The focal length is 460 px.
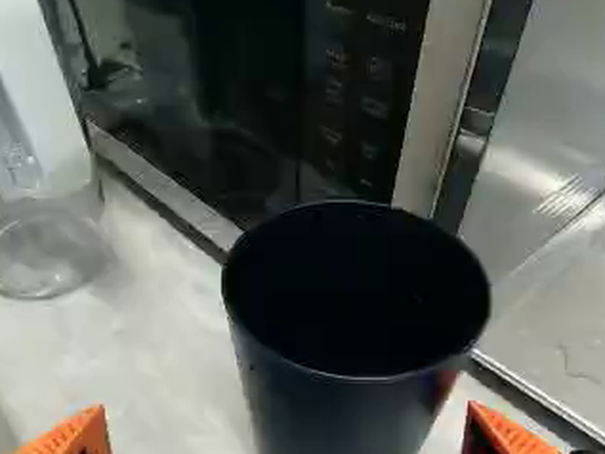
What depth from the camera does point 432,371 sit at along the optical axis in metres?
0.122

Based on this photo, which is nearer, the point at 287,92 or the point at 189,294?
the point at 287,92

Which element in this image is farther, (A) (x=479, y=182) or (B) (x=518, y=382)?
(B) (x=518, y=382)

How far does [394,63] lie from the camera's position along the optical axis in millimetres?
194

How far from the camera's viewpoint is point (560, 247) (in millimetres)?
408

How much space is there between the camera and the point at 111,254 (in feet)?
1.361

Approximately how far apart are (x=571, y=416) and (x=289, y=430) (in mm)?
211

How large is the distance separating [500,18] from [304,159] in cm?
11.6

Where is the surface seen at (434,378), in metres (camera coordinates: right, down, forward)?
(0.037, 0.043, 0.125)

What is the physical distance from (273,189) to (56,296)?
224mm

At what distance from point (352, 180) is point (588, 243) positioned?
0.315 m

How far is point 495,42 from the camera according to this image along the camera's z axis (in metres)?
0.173

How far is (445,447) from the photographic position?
270 mm

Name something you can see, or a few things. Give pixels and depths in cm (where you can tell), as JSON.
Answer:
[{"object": "microwave", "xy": [228, 8]}, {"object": "dark blue cup", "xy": [342, 447], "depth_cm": 14.3}]

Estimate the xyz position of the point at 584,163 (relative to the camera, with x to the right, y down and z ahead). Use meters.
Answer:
(0.204, -0.044, 0.352)

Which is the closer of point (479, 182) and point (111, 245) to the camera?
point (479, 182)

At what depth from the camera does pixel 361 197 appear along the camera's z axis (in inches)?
9.24

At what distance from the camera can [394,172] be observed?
0.695 ft
